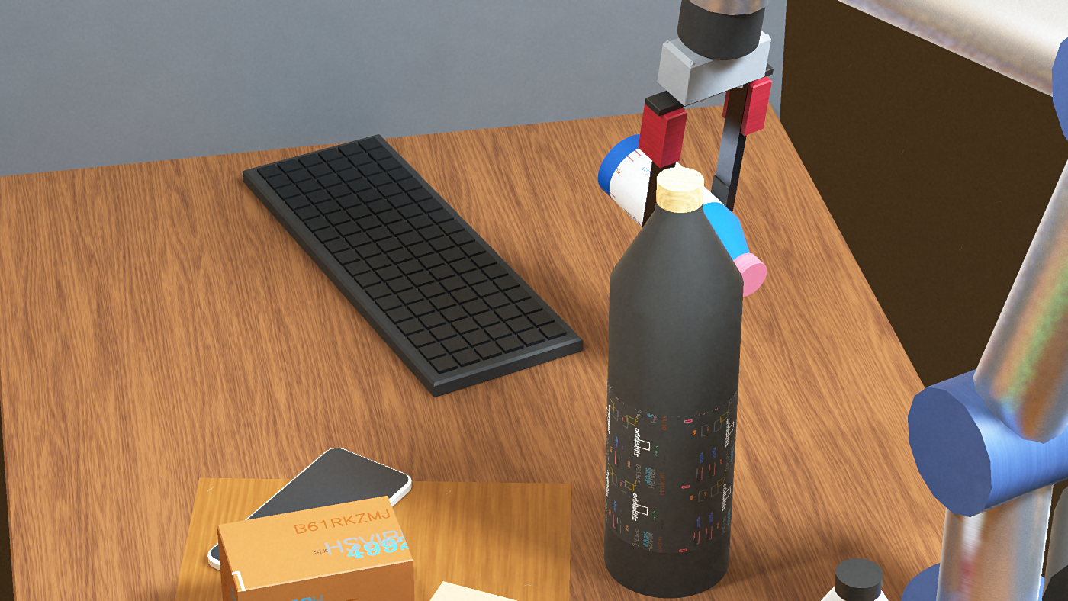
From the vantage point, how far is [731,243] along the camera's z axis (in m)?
2.03

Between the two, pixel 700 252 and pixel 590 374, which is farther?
pixel 590 374

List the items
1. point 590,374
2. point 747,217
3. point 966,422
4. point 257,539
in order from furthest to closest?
point 747,217 > point 590,374 > point 257,539 > point 966,422

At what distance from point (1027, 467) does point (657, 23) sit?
0.80m

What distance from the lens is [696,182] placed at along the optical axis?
178.3 centimetres

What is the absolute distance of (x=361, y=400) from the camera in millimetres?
2115

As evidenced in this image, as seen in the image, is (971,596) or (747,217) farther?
(747,217)

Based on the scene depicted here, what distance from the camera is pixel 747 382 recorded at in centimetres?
213.6

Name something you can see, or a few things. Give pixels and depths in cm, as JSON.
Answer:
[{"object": "bottle", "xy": [672, 399], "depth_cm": 182.8}]

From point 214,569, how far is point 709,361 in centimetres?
39.0

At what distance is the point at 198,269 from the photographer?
2.27 meters

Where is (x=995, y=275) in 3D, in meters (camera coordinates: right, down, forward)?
(0.572, -0.031, 3.459)

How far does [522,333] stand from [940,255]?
1436mm

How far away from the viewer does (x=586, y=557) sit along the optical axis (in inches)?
77.15

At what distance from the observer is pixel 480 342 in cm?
215.1

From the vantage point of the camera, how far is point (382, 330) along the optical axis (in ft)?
7.13

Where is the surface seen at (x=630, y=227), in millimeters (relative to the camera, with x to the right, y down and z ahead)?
(80, -61, 2320)

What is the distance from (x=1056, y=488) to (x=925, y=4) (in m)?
1.52
